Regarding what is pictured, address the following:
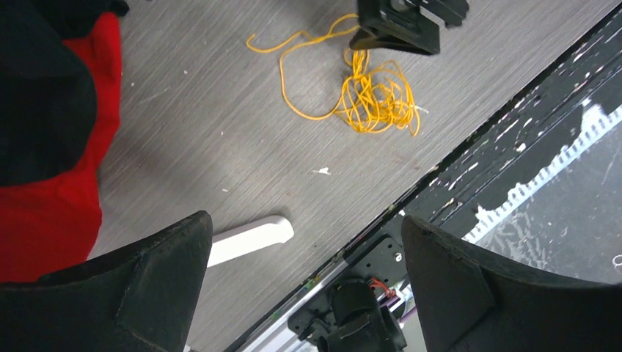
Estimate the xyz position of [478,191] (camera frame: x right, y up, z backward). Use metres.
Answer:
(0.229, -0.018, -0.429)

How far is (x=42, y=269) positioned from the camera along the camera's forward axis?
0.23m

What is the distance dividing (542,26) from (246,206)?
41.0 cm

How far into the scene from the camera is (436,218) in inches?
17.24

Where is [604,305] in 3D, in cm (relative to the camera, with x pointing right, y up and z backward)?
(4.4, -1.9, -4.7)

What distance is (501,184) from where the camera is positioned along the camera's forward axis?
0.43 metres

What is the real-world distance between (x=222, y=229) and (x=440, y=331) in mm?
335

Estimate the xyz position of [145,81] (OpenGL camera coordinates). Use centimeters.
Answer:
(-17.3, 10.1, -32.9)

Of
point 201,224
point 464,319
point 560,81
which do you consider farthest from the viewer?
point 560,81

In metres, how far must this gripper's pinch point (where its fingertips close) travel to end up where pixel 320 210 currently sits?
0.26

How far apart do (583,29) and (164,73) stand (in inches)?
19.03

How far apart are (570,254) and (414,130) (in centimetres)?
34.4

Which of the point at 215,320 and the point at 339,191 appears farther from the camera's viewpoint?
the point at 215,320

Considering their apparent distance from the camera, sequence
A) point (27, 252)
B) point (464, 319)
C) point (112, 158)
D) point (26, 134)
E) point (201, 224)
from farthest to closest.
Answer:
point (112, 158)
point (26, 134)
point (27, 252)
point (201, 224)
point (464, 319)

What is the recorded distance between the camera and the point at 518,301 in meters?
0.07

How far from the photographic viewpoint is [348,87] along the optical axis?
359 millimetres

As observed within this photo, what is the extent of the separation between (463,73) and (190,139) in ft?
1.07

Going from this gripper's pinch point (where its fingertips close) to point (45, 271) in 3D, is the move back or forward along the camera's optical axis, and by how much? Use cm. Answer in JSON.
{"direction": "forward", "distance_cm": 8.6}

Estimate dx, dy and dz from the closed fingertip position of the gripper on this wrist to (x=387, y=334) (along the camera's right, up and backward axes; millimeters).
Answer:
(80, -140, -170)

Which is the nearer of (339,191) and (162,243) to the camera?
(162,243)

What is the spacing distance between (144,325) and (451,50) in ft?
1.28

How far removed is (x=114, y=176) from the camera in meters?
0.36

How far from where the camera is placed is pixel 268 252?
42.2 cm

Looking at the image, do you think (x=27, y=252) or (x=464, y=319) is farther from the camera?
(x=27, y=252)

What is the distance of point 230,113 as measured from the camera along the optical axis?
1.157ft

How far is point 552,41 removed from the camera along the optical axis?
0.37m

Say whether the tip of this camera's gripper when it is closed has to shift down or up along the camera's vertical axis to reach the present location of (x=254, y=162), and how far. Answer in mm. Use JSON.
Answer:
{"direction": "up", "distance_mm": 36}
